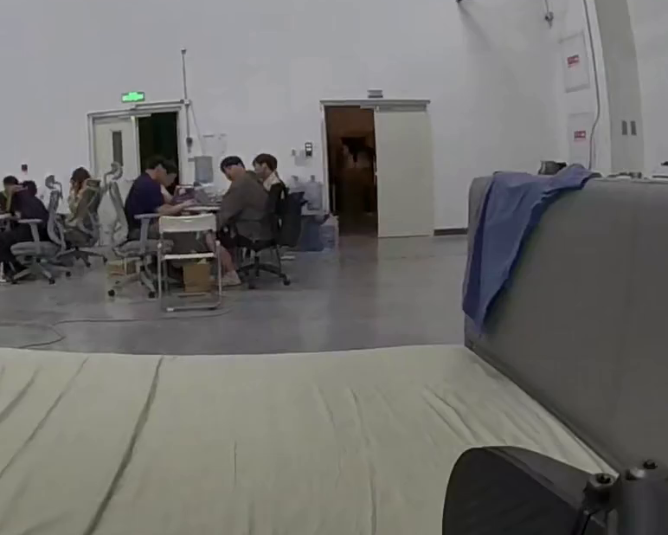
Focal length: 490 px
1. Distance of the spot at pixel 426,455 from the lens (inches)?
roughly 37 inches
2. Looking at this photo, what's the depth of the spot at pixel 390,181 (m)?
roughly 7.61 metres
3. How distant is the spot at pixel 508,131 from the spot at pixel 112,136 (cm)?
roughly 634 centimetres
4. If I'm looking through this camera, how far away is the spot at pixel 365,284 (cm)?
roughly 480 centimetres
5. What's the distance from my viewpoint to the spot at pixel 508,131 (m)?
roughly 7.81 metres
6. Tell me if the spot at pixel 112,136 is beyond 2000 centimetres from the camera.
no
